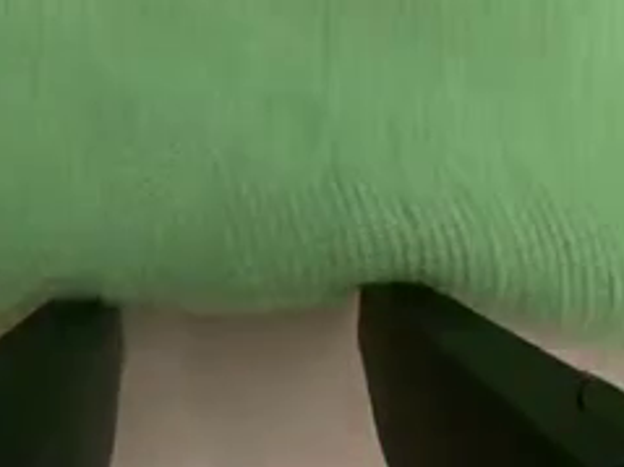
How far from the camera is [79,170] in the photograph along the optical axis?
9.8cm

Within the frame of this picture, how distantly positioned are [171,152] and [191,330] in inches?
0.98

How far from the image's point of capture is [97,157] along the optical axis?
0.098 meters

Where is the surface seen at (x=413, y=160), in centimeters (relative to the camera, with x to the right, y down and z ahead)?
(1.2, -0.9, 10.4)

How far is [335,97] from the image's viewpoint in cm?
10.3

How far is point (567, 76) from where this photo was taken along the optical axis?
110 mm

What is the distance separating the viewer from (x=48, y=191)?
97 mm

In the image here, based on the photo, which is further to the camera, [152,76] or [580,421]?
[152,76]

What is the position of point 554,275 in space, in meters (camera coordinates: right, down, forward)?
(0.028, 0.005, 0.108)

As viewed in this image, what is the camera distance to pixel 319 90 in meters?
0.103

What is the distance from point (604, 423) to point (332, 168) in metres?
0.042

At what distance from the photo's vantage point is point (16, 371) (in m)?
0.074

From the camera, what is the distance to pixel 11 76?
9.6 centimetres

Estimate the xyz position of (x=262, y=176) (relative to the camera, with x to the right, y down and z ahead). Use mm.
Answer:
(-6, -7, 101)

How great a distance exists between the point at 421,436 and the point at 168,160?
41 millimetres

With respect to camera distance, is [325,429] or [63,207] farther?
[325,429]

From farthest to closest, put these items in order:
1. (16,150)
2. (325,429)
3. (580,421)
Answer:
(325,429) > (16,150) > (580,421)

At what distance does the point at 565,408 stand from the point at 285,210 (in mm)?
39

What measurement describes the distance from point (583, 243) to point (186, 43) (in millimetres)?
54

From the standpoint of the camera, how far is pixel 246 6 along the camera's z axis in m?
0.101

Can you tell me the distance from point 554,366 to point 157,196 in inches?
1.81

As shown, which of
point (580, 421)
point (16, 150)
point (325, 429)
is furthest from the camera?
point (325, 429)

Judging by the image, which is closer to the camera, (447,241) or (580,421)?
(580,421)
